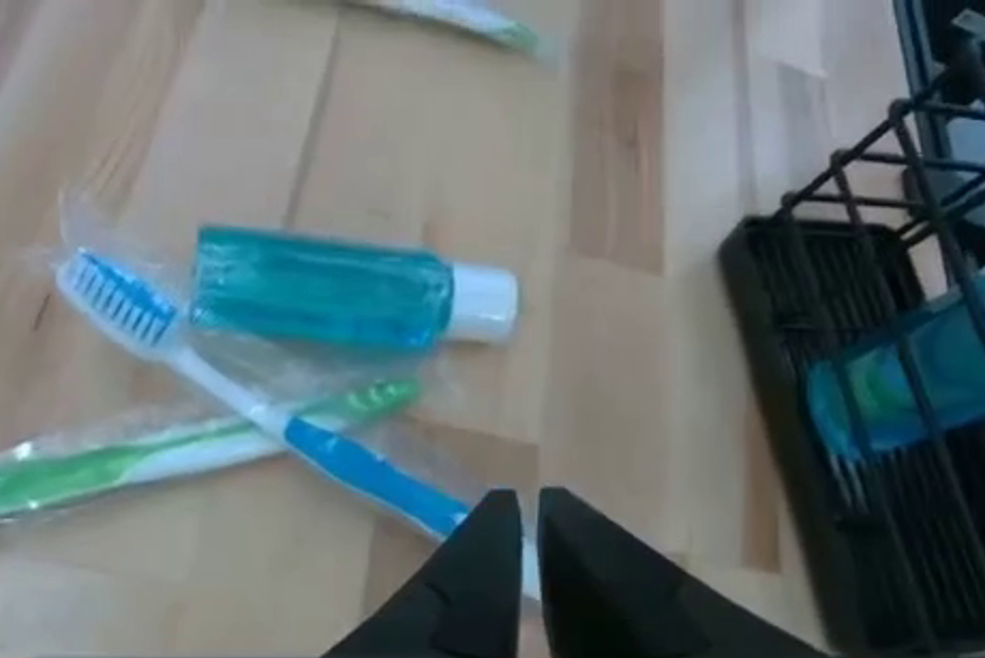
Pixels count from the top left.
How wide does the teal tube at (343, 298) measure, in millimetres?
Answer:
30 mm
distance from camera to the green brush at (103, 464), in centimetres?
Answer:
16.6 cm
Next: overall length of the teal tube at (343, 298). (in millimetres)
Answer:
89 mm
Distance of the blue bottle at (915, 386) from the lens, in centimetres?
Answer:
19.2 cm
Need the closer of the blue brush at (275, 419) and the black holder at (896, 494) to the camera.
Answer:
the blue brush
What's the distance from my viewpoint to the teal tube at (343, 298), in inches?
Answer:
7.5 in
